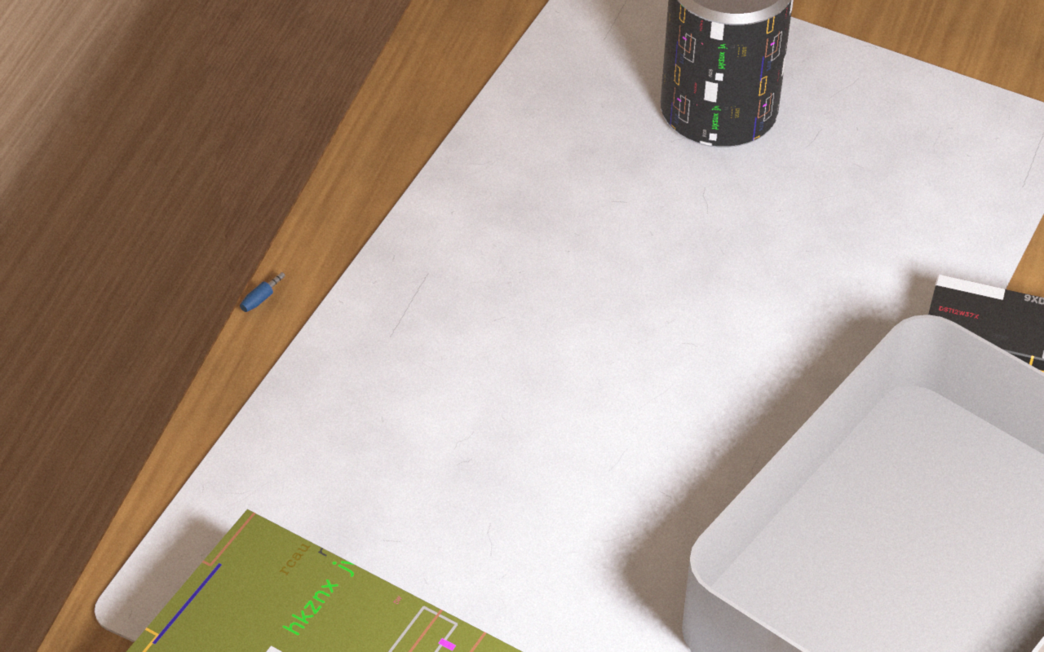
depth from camera for the plug at 259,293
(in metres) Roughly is fine. Leave out the unit. -> 1.4
how far between the plug at 259,293 and pixel 593,604
(in metres) Roughly is fine. Leave out the unit. -> 0.3
Any idea how far pixel 157,455 is from pixel 896,286? (in metres) Roughly is fine. Leave out the unit. -> 0.4
Tell me the distance between the camera and pixel 593,604. (in metres) Roughly is fine. Leave out the unit. -> 1.3
i need the depth for pixel 157,455
(in metres) Roughly is fine. Leave out the unit. -> 1.3
So how far away from us is pixel 1008,381 in this picture? (in metres) Roughly is fine. Leave out the unit. -> 1.3
How far away from the viewer does pixel 811,601 sit? (in metres) Roughly is fine. Leave out the unit. -> 1.3
At what distance from the camera does pixel 896,286 appear? (in metres) Roughly is fine. Leave out the unit. -> 1.4
